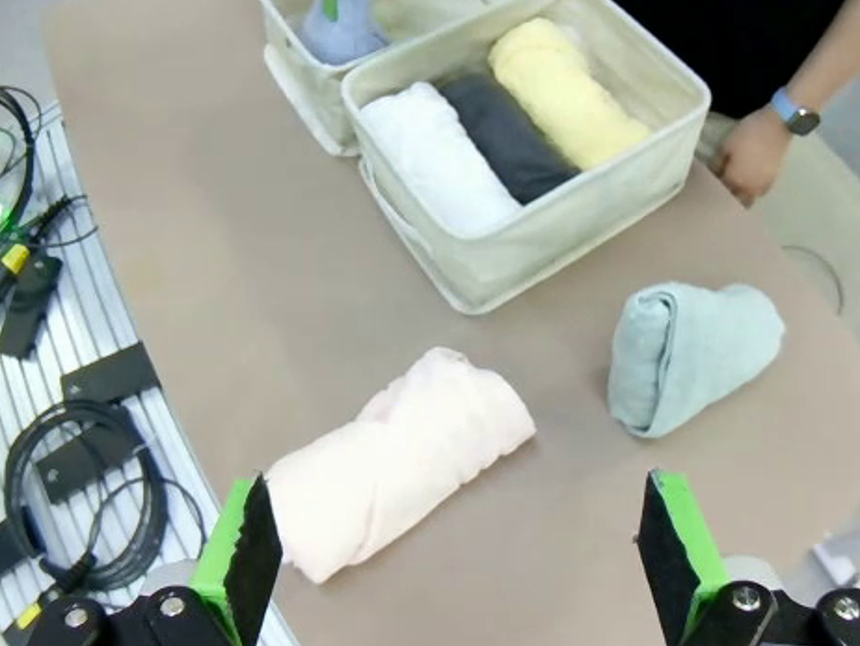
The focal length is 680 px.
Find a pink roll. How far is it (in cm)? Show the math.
Location: (401, 462)
Edges: (357, 418), (427, 514)
Apparent size = sqrt((427 - 357)**2 + (514 - 418)**2) = 119 px
Real size ~ 9.4 cm
Depth = focal length * real size / apparent size = 680 * 9.4 / 119 = 53.7 cm
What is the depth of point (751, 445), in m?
0.573
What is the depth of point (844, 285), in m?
1.636
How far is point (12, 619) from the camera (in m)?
0.619
